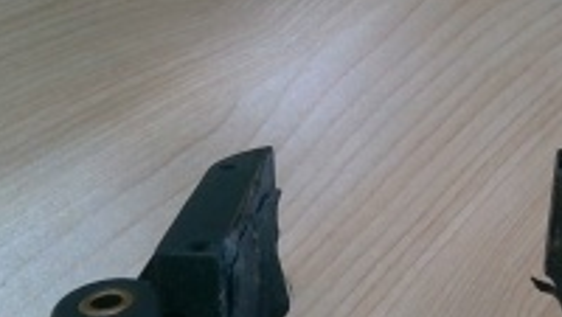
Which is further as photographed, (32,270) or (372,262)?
(372,262)

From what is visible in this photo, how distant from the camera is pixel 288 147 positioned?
0.196 m

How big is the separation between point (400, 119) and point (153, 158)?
8.6 cm

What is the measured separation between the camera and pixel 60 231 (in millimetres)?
166

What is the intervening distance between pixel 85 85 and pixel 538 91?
169 millimetres

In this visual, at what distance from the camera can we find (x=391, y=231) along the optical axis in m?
0.193

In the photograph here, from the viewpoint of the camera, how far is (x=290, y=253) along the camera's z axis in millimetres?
181

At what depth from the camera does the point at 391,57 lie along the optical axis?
0.733ft

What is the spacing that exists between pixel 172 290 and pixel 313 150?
126 millimetres

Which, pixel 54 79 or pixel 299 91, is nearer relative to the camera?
pixel 54 79

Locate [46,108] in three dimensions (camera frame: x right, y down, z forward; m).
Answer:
(-0.064, -0.014, 0.179)

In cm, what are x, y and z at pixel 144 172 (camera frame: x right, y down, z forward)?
(-3.8, 0.4, 17.9)

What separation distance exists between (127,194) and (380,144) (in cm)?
8.4

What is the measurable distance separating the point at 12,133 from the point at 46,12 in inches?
1.60

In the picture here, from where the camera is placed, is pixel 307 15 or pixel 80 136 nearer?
pixel 80 136

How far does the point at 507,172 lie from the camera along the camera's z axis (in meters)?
0.217

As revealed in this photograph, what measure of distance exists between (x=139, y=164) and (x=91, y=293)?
10.7 centimetres

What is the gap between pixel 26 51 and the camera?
0.606 ft

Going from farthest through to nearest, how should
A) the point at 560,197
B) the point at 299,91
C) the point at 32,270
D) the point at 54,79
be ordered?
the point at 299,91, the point at 54,79, the point at 32,270, the point at 560,197

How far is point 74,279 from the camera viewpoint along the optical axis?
16.2cm

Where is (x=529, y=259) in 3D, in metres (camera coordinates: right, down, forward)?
(0.087, 0.035, 0.204)

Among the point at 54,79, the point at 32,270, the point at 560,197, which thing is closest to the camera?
the point at 560,197

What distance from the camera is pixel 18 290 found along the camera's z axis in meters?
0.158
